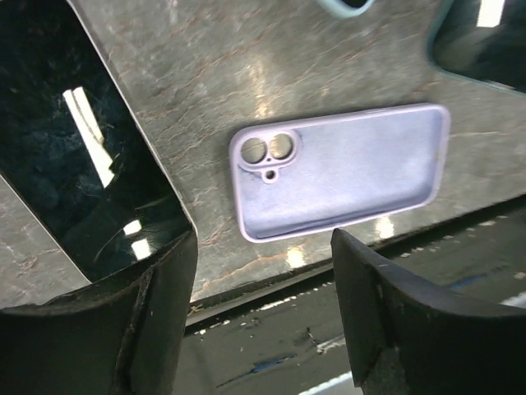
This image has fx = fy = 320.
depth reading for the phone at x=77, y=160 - 16.5 cm.
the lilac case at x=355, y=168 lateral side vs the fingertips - Right.
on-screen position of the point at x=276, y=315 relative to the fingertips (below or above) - Below.
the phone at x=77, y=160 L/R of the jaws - Left.
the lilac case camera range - 22.4 cm.
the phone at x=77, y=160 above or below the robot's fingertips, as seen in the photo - Above.
